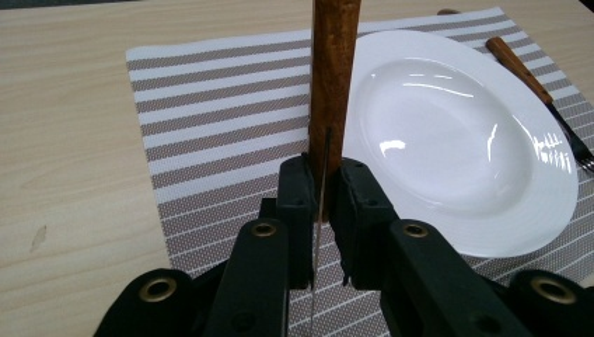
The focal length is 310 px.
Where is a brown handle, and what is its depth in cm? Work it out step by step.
Location: (498, 47)
Opposite edges: (491, 39), (547, 103)
Apparent span = sqrt((547 - 491)**2 + (103 - 39)**2) = 85 px
Physical span ~ 9.5 cm
Depth = focal length * physical span / apparent span = 310 * 9.5 / 85 = 34.6 cm
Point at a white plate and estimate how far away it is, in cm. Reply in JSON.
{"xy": [454, 134], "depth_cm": 26.9}
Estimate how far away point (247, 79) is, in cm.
27.1
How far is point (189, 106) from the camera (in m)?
0.25
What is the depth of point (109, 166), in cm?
21.4
